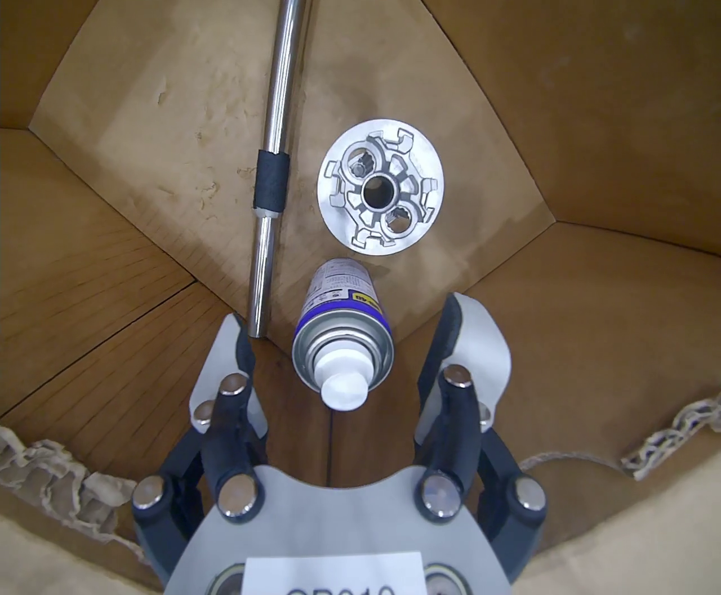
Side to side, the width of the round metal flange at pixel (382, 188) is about 3.6 inches.
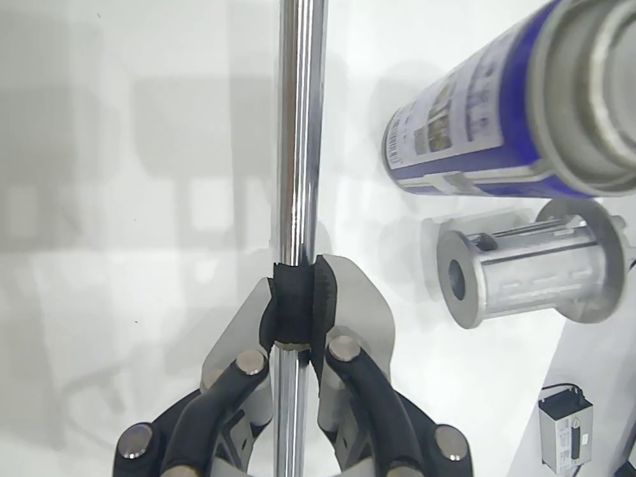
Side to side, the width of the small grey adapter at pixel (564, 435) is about 6.0 inches.
